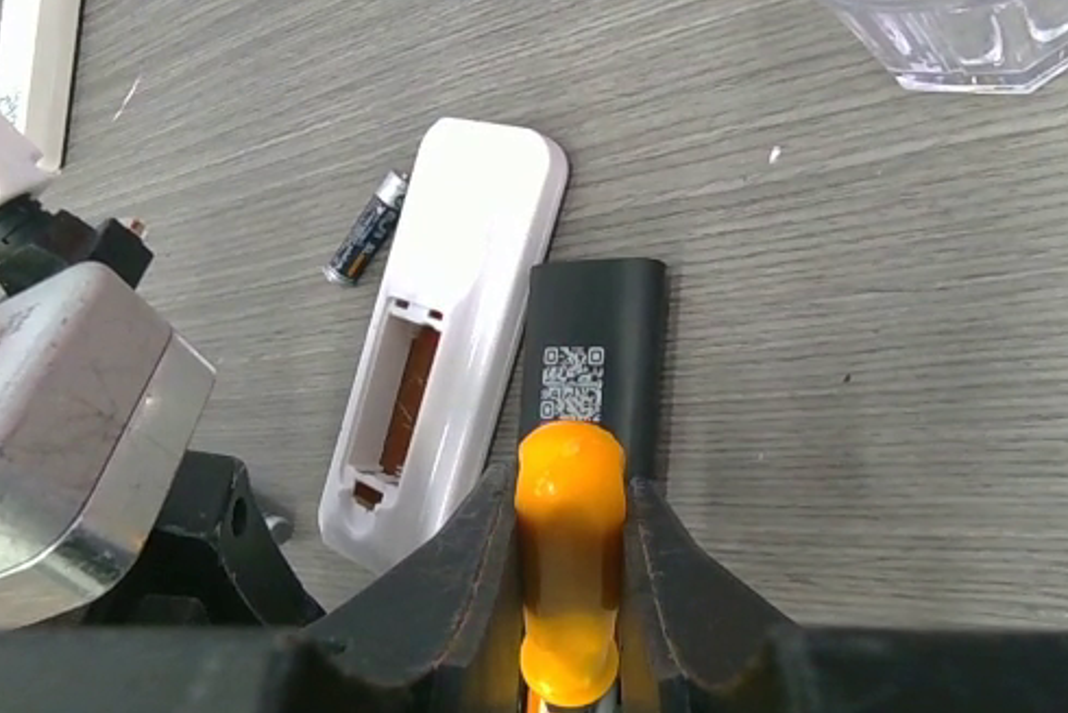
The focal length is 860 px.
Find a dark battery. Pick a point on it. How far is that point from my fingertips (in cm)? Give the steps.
Where the fingertips would meet: at (571, 492), depth ≈ 14.9 cm
Dark battery: at (378, 216), depth ≈ 26.9 cm
Ahead = object depth - fingertip depth = 26.9 - 14.9 = 12.0 cm
Right of the fingertips ≈ -6.3 cm
Down from the fingertips ≈ -7.2 cm
Distance = √(ahead² + right² + down²) = √(12.0² + (-6.3)² + (-7.2)²) = 15.3 cm
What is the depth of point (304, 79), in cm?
30.8
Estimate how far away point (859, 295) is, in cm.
19.2
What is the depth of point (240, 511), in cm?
17.0
